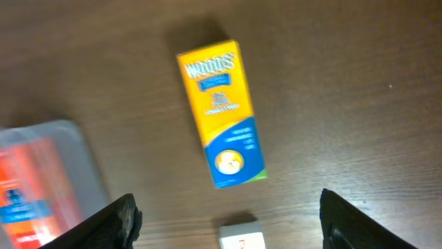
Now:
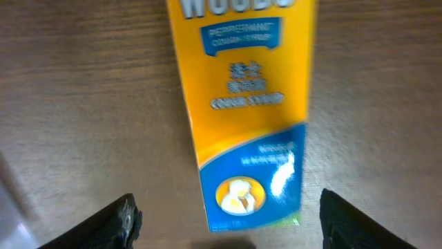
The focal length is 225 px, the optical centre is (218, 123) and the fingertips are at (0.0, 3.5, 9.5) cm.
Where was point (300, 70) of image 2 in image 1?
[243, 92]
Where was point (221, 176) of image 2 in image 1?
[216, 150]
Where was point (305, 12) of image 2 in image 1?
[238, 69]
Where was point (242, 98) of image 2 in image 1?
[220, 108]
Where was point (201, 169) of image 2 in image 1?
[206, 147]
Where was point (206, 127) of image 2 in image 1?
[205, 124]
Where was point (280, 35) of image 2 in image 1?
[230, 79]
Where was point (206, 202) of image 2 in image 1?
[211, 168]
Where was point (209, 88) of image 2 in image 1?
[204, 105]
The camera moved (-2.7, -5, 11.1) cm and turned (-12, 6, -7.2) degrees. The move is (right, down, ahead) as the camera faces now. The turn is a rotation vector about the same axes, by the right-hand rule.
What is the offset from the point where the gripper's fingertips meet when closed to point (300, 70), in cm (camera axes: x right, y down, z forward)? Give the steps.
Match in image 1: (243, 92)
Lens distortion: small
Corrected for the turn = (243, 92) rotated by (12, -6, 7.2) degrees = (227, 44)
Disparity in x = 227 − 300 = -73 px
Pixels from centre = 227 − 218 = 9 px
Depth = (focal length × move right − pixels from centre × move ahead) ÷ disparity = (225 × (-2.7) − 9 × 11.1) ÷ (-73) = (-607.5 − 99.9) ÷ (-73) = -707.4 ÷ (-73) = 9.7 cm
Right of the camera = (x − centre x) × depth ÷ focal length = (300 − 218) × 9.7 ÷ 225 = 3.5 cm
Down from the camera = (y − centre y) × depth ÷ focal length = (70 − 123) × 9.7 ÷ 225 = -2.3 cm
From the fingertips = (right, down, depth) − fingertips = (3.5, -2.3, 9.7) − (0.0, 3.5, 9.5) = (3.5, -5.8, 0.2) cm
Is that point where the fingertips would close? no
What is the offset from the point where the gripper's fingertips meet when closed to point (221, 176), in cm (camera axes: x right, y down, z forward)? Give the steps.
Match in image 1: (216, 150)
Lens distortion: small
Corrected for the turn = (216, 150) rotated by (12, -6, 7.2) degrees = (192, 101)
Disparity in y = 101 − 176 = -75 px
Pixels from centre = 101 − 123 = -22 px
Depth = (focal length × move down − pixels from centre × move ahead) ÷ disparity = (225 × (-5) − (-22) × 11.1) ÷ (-75) = (-1125 − (-244.2)) ÷ (-75) = -880.8 ÷ (-75) = 11.7 cm
Right of the camera = (x − centre x) × depth ÷ focal length = (221 − 218) × 11.7 ÷ 225 = 0.2 cm
Down from the camera = (y − centre y) × depth ÷ focal length = (176 − 123) × 11.7 ÷ 225 = 2.8 cm
From the fingertips = (right, down, depth) − fingertips = (0.2, 2.8, 11.7) − (0.0, 3.5, 9.5) = (0.2, -0.7, 2.2) cm
Is that point where the fingertips would close? no
